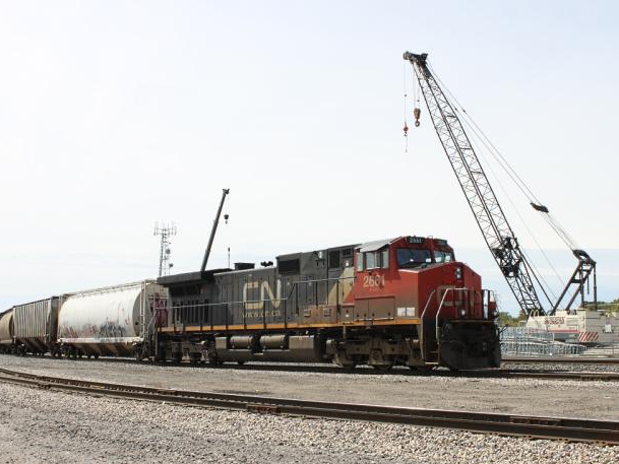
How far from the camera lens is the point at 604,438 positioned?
26.9 feet

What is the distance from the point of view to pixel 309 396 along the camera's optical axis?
1403cm

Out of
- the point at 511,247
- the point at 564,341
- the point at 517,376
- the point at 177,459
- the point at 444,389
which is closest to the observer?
the point at 177,459

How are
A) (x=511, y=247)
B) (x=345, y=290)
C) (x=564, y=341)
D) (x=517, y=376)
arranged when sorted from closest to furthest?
(x=517, y=376) < (x=345, y=290) < (x=564, y=341) < (x=511, y=247)

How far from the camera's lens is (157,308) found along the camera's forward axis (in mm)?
29677

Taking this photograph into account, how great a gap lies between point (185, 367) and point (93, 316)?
9.37 metres

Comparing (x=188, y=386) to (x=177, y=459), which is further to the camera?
(x=188, y=386)

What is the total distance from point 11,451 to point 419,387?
343 inches

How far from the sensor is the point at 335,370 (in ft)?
69.7

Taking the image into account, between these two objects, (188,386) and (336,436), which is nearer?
(336,436)

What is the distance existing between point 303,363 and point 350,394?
520 inches

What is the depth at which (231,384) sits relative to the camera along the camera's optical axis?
57.6 feet

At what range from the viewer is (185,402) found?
1311 centimetres

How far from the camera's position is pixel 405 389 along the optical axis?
1481 cm

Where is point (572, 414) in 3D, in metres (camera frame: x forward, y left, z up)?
(10.58, -3.72, -2.58)

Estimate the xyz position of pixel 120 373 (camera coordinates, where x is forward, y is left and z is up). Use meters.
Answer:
(22.59, 5.73, -4.29)

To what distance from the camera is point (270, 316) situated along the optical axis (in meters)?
23.6

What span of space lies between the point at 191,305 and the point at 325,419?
59.3 ft

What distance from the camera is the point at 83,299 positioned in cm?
3560

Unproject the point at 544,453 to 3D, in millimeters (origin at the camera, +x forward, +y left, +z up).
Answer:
(7771, -2436, -2300)

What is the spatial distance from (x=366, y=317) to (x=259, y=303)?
17.4 feet

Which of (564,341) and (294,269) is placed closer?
(294,269)

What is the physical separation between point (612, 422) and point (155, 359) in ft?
75.8
